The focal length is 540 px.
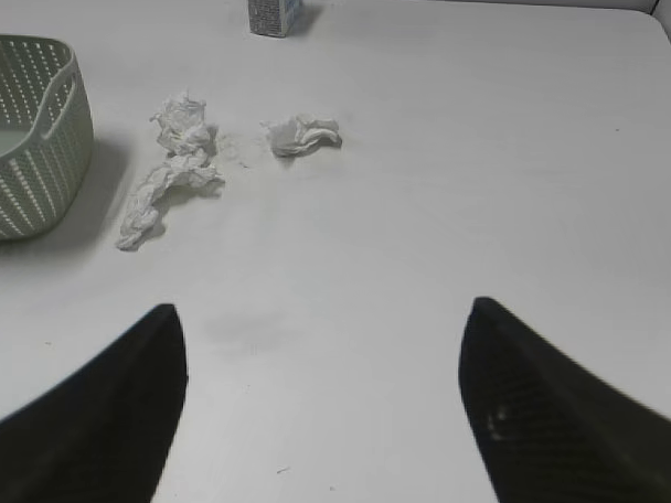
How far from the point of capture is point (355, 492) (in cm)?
29.8

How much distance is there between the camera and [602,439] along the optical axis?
7.0cm

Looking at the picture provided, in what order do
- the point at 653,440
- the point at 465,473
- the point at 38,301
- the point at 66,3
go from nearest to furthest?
the point at 653,440
the point at 465,473
the point at 38,301
the point at 66,3

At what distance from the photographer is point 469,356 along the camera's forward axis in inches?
4.59

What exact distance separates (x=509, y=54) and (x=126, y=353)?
0.543m

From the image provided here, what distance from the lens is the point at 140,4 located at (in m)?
0.606

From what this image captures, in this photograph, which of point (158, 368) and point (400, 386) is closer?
point (158, 368)

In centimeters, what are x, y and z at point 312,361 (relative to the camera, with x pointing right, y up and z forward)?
(-1.4, -6.9, 34.4)

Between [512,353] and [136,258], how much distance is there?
0.346 m

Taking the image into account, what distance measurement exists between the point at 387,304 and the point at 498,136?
0.662ft

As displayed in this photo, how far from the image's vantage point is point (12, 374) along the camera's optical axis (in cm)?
33.9

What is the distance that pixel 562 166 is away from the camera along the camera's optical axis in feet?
1.472

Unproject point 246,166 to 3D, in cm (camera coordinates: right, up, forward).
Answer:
(-7.5, 7.2, 45.1)

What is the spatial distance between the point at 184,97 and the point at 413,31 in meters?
0.262

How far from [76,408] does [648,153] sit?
49.3 cm

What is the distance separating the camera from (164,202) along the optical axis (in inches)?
16.77

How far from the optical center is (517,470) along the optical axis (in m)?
0.096

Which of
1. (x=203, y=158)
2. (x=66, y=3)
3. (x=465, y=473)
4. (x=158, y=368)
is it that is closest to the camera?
(x=158, y=368)

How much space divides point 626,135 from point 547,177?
9.4 cm

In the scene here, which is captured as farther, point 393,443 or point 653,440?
point 393,443

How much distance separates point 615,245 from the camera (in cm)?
39.8

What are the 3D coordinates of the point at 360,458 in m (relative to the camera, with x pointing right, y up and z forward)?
(0.014, -0.116, 0.309)
